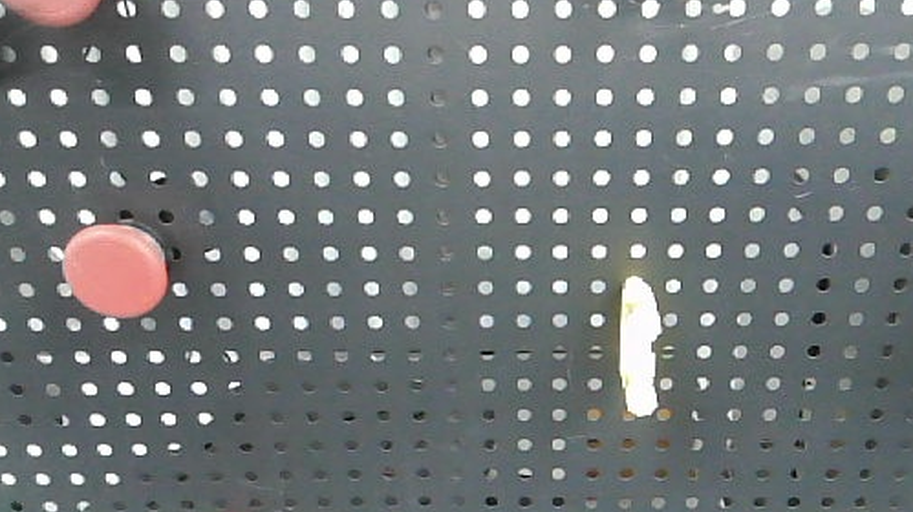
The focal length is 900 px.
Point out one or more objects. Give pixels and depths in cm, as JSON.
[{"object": "black perforated pegboard", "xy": [401, 181], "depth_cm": 35.7}]
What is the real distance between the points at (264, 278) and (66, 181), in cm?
8.4
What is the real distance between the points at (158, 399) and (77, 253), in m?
0.080
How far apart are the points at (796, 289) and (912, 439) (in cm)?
9.8
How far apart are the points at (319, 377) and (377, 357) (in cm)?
2.7
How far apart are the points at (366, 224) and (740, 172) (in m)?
0.151
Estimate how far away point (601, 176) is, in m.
0.357
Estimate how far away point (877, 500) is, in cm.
42.7
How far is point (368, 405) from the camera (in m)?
0.403
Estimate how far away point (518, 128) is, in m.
0.348
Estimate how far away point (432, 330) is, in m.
0.387
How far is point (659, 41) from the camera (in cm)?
33.4
